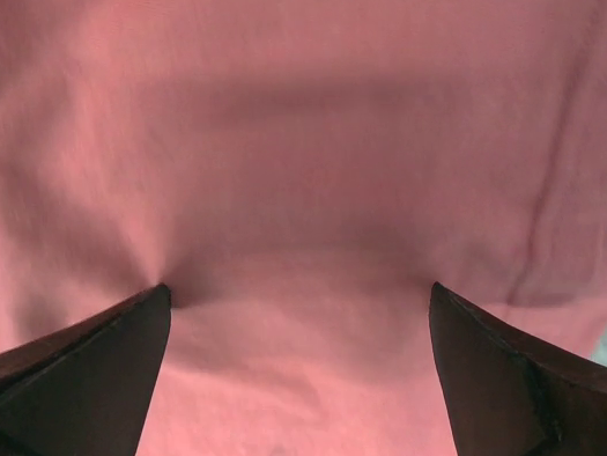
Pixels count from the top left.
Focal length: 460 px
[INFO] point column 354, row 310 depth estimate: 15.2 centimeters
[INFO] camera-to-point column 472, row 20 distance: 10.7 centimeters
[INFO] point column 54, row 184 or point column 572, row 6 farther away: point column 54, row 184
